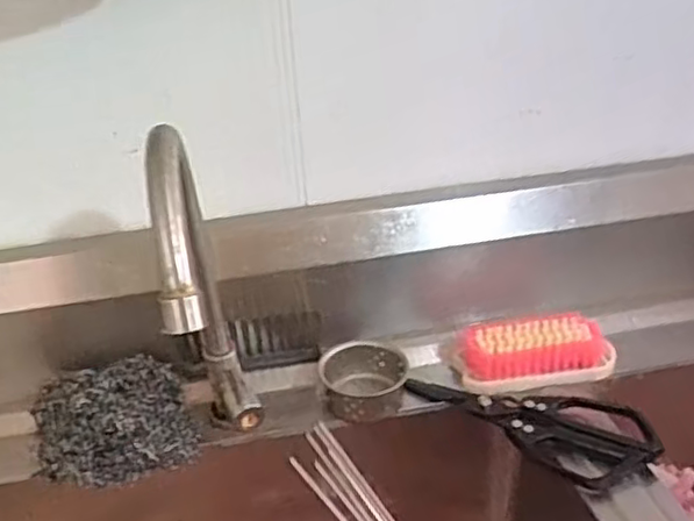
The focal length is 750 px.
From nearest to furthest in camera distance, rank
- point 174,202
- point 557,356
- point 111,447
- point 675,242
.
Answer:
point 174,202, point 111,447, point 557,356, point 675,242

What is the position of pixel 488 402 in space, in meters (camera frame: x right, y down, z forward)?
(0.118, 0.119, 0.626)

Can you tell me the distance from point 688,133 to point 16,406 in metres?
0.689

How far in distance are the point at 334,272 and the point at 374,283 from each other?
0.042m

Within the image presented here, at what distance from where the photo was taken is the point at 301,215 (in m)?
0.657

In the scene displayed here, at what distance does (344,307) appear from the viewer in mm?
696

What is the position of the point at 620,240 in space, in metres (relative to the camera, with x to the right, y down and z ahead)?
(0.279, -0.021, 0.768)

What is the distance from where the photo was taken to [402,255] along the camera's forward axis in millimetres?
683

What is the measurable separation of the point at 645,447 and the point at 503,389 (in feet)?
0.445

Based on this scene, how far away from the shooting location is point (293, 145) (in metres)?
0.641

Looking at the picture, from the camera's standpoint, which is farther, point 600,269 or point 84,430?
point 600,269

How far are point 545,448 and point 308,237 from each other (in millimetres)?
262

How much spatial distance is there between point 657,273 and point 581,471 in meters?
0.285

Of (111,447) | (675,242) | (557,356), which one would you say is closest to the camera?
(111,447)

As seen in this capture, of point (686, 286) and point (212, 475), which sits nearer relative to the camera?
point (212, 475)

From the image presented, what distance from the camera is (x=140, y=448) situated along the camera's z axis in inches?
22.90

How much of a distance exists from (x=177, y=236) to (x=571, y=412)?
38.9 cm

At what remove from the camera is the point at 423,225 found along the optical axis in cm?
67.8

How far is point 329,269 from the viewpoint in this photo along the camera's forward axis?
0.673 meters

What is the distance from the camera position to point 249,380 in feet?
2.247

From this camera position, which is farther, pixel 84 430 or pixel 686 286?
pixel 686 286

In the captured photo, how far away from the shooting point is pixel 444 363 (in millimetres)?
698

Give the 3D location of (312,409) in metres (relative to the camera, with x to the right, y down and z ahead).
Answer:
(-0.030, 0.128, 0.641)
